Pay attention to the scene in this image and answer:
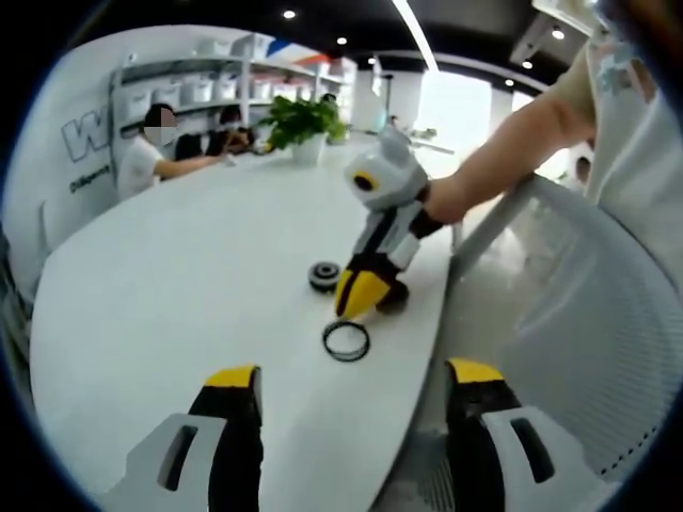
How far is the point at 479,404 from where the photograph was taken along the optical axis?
0.206ft

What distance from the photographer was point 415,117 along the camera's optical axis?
13.454ft

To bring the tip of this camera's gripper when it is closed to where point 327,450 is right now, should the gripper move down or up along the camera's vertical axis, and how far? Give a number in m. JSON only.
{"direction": "down", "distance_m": 0.081}

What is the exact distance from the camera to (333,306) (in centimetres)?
24.8

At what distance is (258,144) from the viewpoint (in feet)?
3.544

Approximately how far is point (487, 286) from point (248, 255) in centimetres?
34.8

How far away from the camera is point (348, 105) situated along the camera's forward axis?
3.856 m

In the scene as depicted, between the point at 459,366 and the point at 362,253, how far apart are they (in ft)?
0.553

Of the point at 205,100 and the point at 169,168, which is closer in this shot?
the point at 169,168

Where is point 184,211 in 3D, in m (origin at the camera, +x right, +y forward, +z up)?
(-0.423, 0.464, 0.131)

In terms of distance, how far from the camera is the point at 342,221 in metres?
0.426

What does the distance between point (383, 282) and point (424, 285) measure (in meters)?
0.097

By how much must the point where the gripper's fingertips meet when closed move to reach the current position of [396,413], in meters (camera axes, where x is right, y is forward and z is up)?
(0.036, 0.037, -0.064)

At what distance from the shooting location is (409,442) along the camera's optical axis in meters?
0.139

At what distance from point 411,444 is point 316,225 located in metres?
0.361

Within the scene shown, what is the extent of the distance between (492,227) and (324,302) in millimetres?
270

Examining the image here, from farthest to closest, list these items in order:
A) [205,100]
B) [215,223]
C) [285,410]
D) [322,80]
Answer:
[322,80] → [205,100] → [215,223] → [285,410]

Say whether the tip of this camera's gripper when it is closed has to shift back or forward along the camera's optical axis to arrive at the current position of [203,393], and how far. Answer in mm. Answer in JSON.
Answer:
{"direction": "back", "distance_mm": 45}

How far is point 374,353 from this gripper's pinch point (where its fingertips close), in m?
0.092

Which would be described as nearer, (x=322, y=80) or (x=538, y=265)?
(x=538, y=265)

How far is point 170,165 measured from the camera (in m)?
0.809

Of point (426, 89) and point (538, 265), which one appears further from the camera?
point (426, 89)

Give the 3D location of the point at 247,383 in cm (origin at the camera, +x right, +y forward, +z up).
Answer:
(-4.5, 8.4, -5.4)

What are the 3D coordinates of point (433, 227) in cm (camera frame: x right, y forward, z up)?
(10.2, 25.5, 4.1)

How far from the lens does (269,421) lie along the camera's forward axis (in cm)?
13.9

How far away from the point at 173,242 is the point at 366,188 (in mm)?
376

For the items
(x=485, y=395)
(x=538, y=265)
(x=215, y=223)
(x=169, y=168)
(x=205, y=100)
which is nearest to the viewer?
(x=485, y=395)
